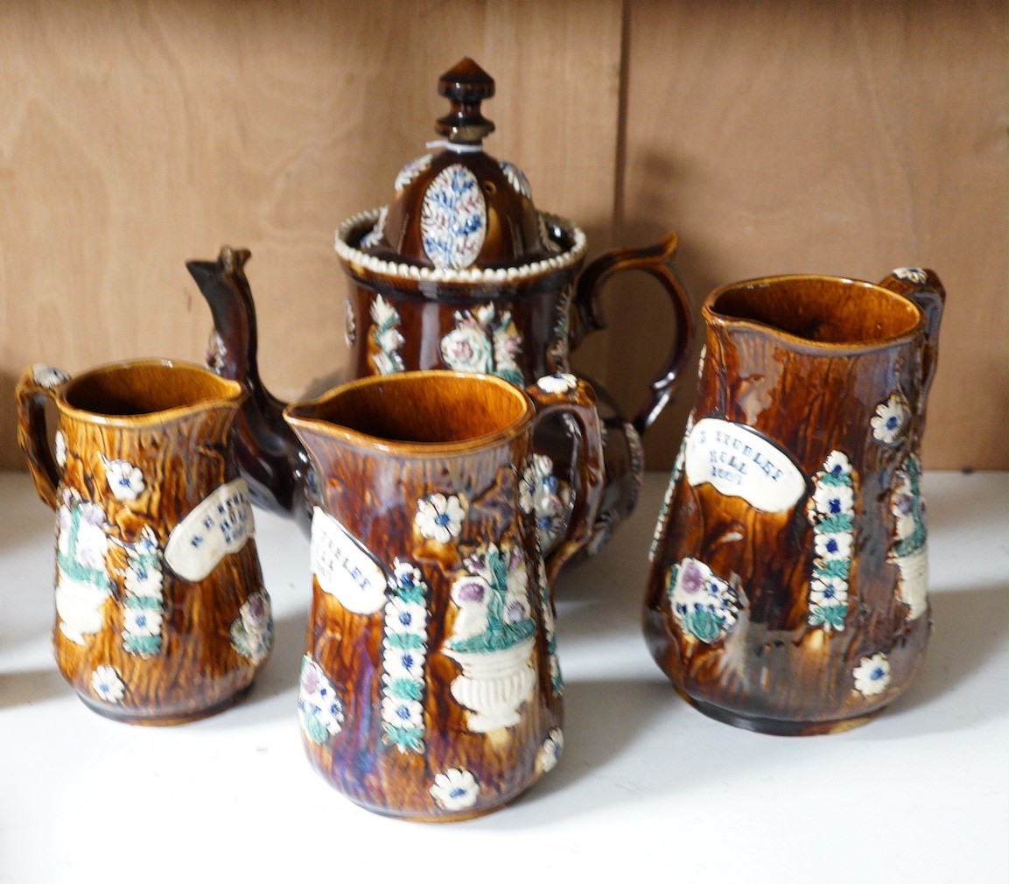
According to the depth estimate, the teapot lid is 1.07 metres from the camera.
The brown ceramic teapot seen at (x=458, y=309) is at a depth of 1.07 metres.
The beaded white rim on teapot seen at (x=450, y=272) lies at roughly 1.06 metres from the camera.
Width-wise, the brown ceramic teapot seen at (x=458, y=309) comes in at 0.29 metres.
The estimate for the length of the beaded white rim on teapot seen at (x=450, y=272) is 0.14 metres.
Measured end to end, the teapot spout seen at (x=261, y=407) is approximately 0.17 metres.
